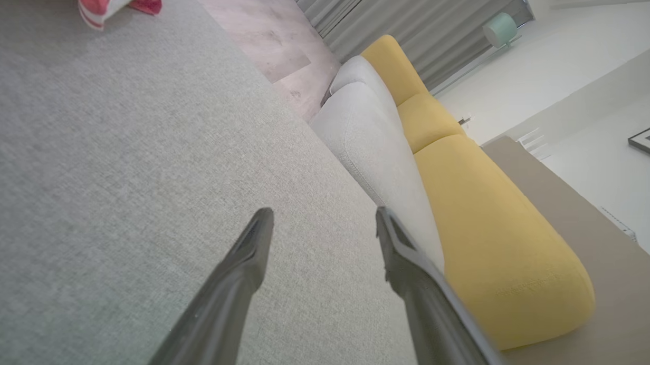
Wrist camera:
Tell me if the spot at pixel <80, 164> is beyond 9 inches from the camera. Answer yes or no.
no
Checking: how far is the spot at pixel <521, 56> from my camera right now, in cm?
Somewhere near 243.5 centimeters.
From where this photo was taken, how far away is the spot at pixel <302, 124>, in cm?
The depth is 40.0 centimeters.
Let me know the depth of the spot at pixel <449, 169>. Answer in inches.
Depth: 51.7 inches.
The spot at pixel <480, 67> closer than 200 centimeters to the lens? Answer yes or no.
no
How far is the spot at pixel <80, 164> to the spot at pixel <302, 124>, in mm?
About 297 millimeters.
